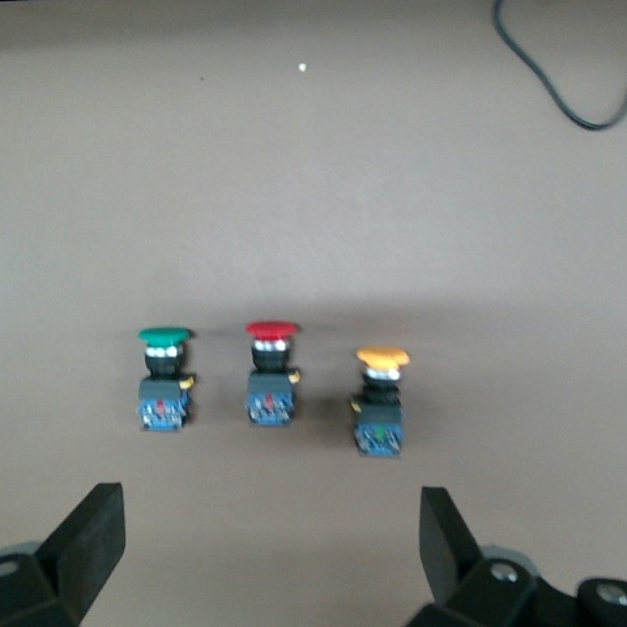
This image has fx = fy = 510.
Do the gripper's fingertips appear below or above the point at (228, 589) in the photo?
Above
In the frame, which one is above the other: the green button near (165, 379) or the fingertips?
The green button near (165, 379)
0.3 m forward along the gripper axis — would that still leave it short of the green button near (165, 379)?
Nope
